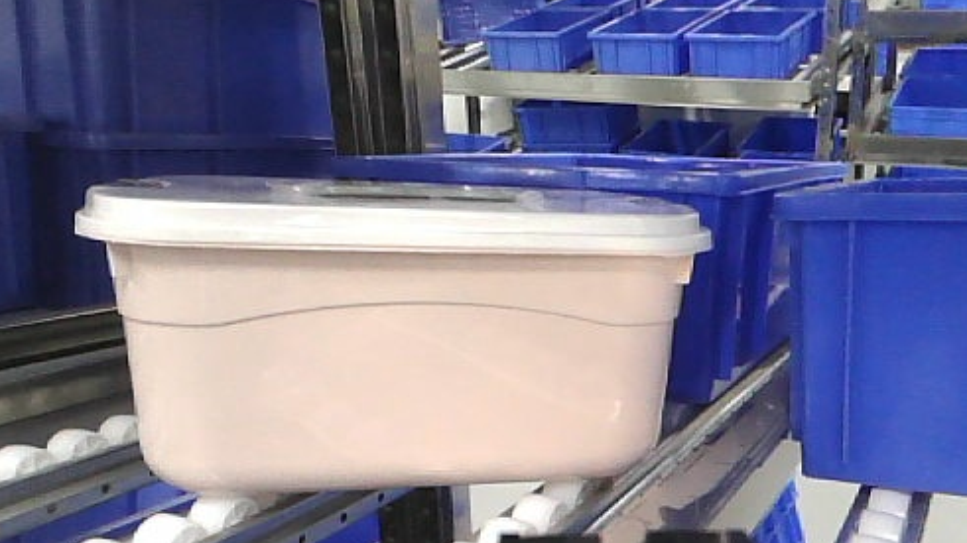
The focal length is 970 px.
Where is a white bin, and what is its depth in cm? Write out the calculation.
Pixel: (386, 357)
Endpoints: (125, 335), (670, 335)
Size in the image = 670 - 125 = 545 px
Real size: about 27.2 cm
Depth = focal length * real size / size in the image = 970 * 27.2 / 545 = 48.4 cm
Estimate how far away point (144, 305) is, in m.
0.457
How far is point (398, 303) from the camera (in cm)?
47.7
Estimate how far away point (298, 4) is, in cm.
104.0
